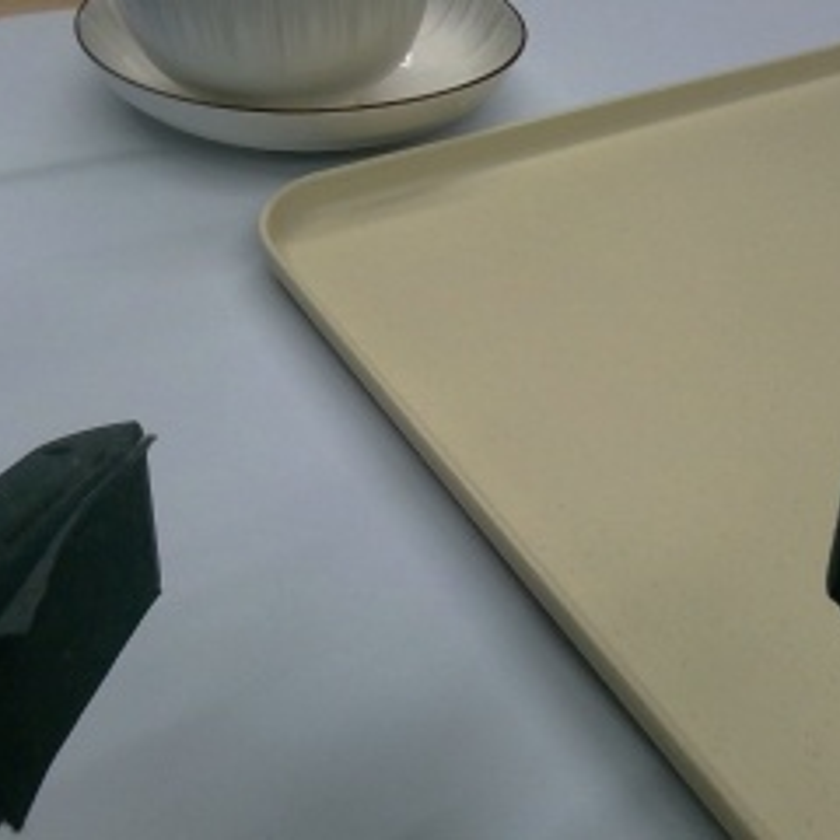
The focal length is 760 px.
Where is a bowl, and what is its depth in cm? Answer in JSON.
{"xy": [257, 50], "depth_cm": 24.0}
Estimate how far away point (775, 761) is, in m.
0.15
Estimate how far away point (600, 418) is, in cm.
20.7
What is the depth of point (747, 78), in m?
0.34
